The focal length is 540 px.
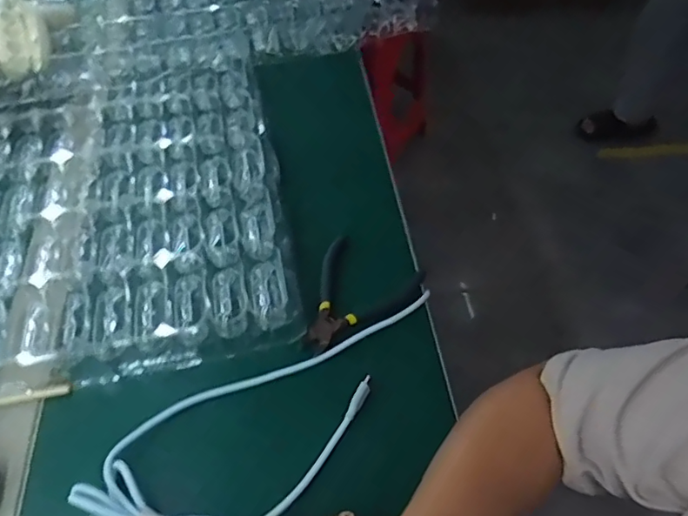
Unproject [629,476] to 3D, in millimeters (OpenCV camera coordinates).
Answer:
(153, 117, 280)

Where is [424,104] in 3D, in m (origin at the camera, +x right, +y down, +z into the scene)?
(0.229, -0.426, 1.571)

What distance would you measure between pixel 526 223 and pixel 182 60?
1251 mm

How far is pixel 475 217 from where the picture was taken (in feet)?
5.439

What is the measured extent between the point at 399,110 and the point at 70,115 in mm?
1130

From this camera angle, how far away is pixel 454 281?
1.756m

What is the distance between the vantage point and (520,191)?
5.486 ft

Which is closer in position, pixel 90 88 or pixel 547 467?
pixel 547 467

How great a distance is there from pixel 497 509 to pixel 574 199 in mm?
1621

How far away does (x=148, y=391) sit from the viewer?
0.410 m

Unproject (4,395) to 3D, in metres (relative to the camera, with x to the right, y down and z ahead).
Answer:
(-0.241, 0.099, 0.387)

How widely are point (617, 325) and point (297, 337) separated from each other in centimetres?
146.5

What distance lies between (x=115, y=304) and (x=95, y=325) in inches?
0.87

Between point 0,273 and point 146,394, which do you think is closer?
point 146,394

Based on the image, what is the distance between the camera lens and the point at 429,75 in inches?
59.24

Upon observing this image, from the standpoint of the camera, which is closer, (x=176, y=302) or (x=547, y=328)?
(x=176, y=302)

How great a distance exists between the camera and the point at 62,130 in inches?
23.23

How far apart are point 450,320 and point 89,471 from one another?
149.5 centimetres

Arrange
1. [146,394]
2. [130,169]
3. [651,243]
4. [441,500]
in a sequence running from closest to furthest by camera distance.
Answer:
[441,500]
[146,394]
[130,169]
[651,243]

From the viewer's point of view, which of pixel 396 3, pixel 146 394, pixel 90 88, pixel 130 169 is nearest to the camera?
pixel 146 394

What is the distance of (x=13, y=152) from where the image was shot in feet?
1.869

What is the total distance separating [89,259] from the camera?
1.559ft

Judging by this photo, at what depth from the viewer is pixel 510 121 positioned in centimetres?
173.4
